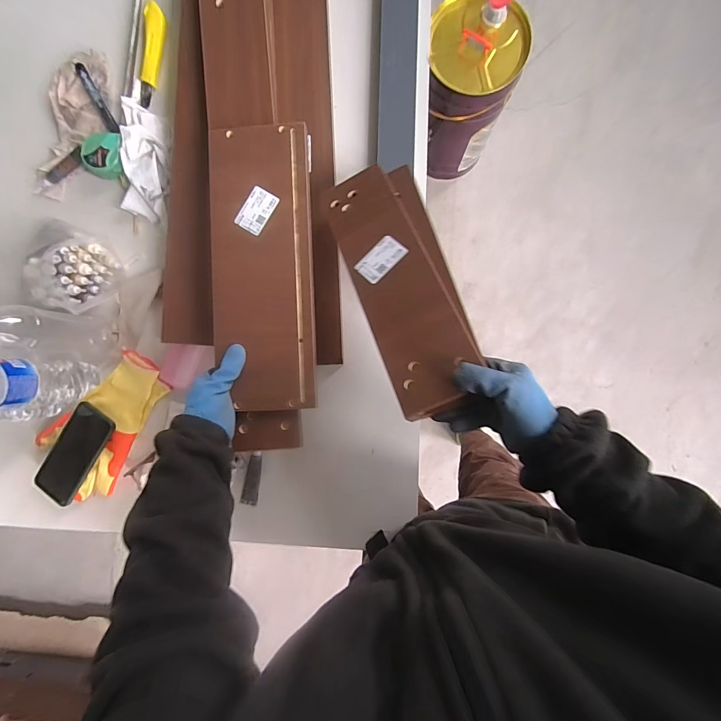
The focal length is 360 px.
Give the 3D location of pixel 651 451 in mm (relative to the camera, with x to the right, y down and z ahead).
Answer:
(1136, 357, 1391)

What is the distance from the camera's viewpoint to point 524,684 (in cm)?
17.2

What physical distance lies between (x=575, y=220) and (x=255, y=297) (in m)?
1.431

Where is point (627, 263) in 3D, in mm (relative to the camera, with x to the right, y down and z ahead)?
(996, -363, 1329)

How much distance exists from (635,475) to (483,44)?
115.6 cm

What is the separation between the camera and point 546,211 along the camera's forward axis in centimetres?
144.9

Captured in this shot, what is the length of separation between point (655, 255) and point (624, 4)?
2.930 ft

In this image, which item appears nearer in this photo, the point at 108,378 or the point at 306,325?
the point at 306,325

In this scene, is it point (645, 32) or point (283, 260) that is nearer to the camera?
point (283, 260)

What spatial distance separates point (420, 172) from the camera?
23.05 inches

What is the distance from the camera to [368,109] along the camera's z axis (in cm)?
59.2

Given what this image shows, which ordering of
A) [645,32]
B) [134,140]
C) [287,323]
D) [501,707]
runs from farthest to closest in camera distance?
[645,32], [134,140], [287,323], [501,707]

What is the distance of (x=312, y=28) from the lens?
59.1 centimetres

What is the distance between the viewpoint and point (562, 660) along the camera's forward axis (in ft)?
0.584

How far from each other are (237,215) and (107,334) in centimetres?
30.0

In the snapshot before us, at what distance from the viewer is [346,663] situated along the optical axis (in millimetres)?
230

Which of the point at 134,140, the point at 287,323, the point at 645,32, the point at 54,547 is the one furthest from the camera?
the point at 54,547

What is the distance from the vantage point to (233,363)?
18.74 inches

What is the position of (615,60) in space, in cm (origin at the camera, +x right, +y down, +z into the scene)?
(94.4, -111.1, 131.6)

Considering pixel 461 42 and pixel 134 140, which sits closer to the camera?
pixel 134 140

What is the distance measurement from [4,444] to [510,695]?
2.756 ft

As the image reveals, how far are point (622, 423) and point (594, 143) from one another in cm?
109.2

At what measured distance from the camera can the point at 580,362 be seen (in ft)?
4.439
